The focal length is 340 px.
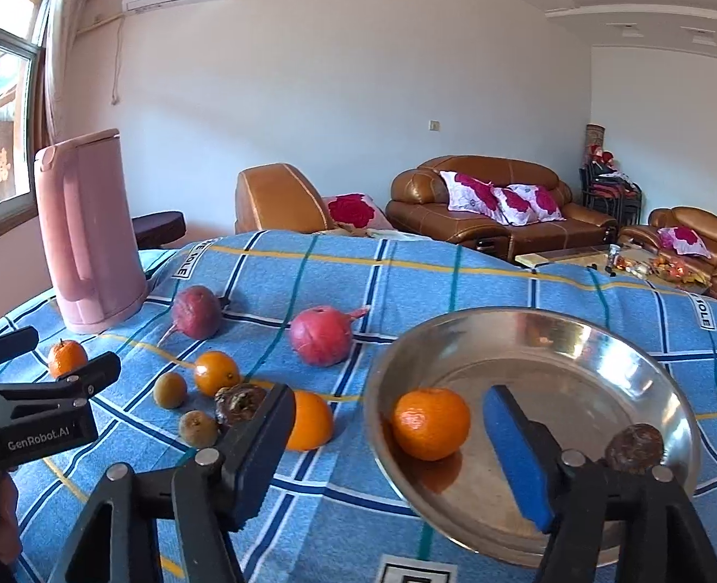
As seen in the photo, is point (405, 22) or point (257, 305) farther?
point (405, 22)

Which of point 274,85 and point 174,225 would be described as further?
point 274,85

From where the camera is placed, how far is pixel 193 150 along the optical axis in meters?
2.001

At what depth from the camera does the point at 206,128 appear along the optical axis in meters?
1.976

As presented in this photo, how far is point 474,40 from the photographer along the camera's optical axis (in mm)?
2352

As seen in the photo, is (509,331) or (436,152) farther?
(436,152)

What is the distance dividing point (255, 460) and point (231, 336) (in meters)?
0.255

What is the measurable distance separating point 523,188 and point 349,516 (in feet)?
9.859

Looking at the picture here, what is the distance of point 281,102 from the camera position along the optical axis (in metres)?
2.094

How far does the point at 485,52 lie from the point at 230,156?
2503 mm

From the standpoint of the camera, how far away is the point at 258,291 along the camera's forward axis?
0.346 m

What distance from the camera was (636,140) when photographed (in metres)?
2.669

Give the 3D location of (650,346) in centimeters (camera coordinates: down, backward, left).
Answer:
(5.2, -23.3, -28.7)

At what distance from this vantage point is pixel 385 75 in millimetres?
2266

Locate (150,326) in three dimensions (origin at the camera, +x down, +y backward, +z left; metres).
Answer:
(0.036, -0.313, 0.228)

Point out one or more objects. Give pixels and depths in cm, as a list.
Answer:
- mandarin [430, 430]: 16.8 cm

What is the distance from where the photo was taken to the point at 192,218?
2188 mm

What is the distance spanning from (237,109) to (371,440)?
2.450 metres
